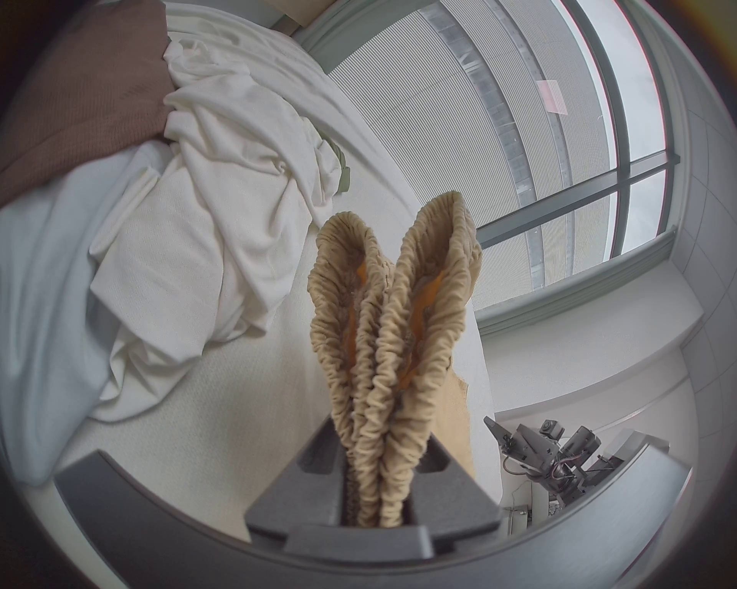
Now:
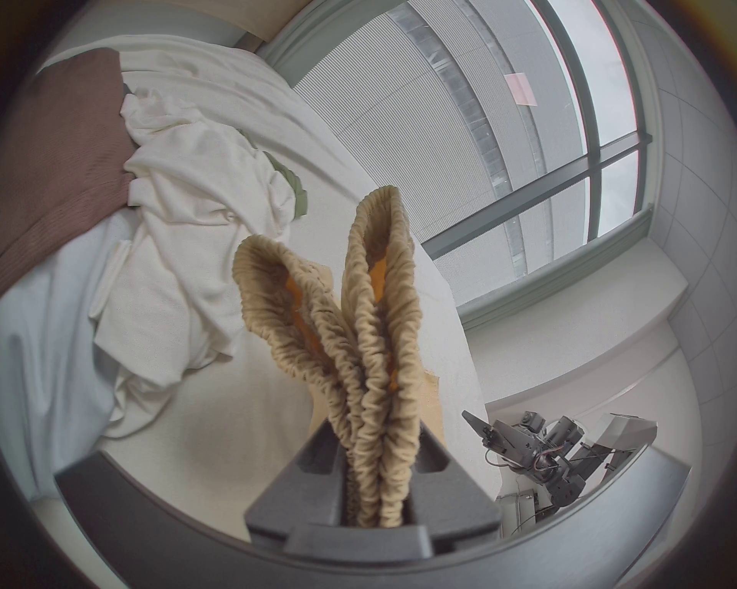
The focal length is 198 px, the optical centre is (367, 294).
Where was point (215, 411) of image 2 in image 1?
[239, 397]
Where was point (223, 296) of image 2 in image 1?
[267, 255]
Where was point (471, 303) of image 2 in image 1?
[488, 310]
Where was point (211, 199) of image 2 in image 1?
[262, 143]
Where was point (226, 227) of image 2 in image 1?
[276, 177]
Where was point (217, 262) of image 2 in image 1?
[264, 213]
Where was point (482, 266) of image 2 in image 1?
[504, 272]
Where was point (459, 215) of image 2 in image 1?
[485, 218]
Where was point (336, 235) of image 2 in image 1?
[374, 219]
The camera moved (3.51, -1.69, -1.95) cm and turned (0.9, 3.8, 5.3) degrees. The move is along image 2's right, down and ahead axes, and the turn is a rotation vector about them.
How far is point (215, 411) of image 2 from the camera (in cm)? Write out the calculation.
Match in image 1: (239, 397)
Lens distortion: too large to triangulate
Depth by eye ≈ 10.8 cm
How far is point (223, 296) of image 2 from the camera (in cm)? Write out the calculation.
Match in image 1: (267, 255)
Lens distortion: too large to triangulate
Depth by eye ≈ 12.2 cm
